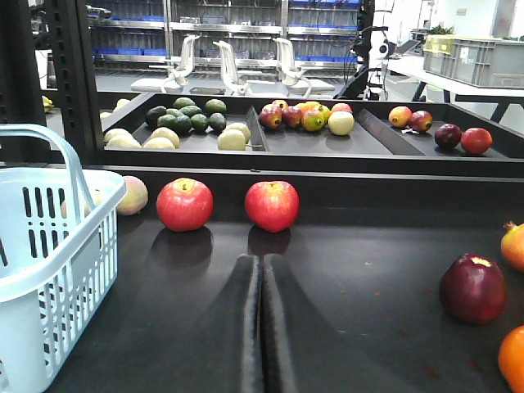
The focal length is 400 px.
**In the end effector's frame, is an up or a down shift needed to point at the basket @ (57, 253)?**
Move the gripper down.

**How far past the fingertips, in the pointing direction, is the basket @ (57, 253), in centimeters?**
Estimated 22.1 centimeters.

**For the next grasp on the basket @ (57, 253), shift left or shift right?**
Easy: left.

